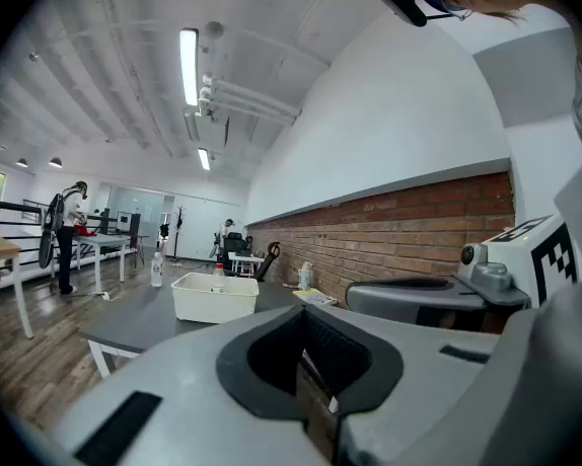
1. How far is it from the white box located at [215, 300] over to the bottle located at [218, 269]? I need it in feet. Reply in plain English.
About 0.5 ft.
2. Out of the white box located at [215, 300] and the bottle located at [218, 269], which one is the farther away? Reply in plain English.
the bottle
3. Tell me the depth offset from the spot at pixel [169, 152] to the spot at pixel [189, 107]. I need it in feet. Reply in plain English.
Something like -7.0 ft.
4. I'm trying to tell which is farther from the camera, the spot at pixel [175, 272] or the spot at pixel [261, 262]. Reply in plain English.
That's the spot at pixel [175, 272].
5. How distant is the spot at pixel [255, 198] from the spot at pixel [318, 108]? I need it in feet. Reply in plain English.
About 9.1 ft, straight-line.
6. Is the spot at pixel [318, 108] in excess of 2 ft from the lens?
Yes.
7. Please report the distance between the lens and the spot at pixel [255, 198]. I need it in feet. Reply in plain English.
Maybe 12.4 ft.
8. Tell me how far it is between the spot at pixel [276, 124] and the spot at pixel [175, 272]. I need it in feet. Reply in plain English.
My estimate is 13.1 ft.
